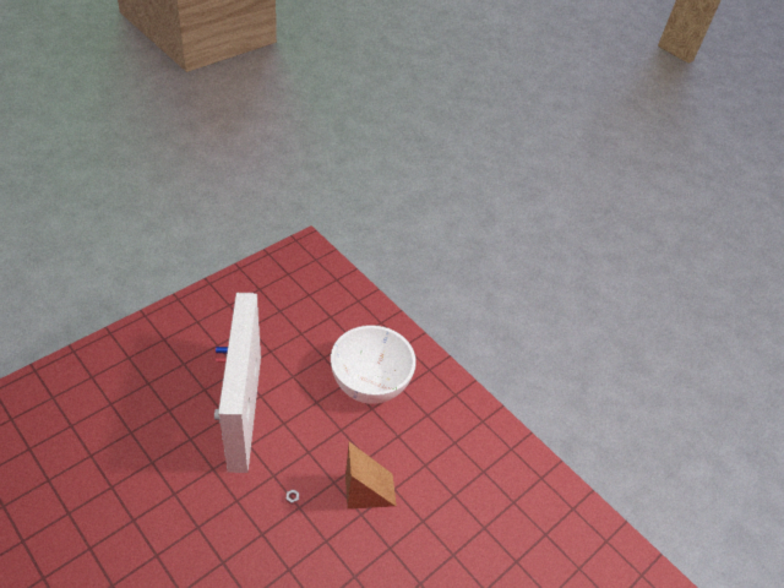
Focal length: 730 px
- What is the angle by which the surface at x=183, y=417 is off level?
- 0 degrees.
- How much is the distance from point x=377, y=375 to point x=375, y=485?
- 21.1 cm.
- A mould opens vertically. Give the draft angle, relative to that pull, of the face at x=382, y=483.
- 35 degrees.
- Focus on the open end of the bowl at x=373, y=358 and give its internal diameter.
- 11.7 cm.
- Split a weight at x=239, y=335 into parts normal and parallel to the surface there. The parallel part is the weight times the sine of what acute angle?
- 0 degrees.
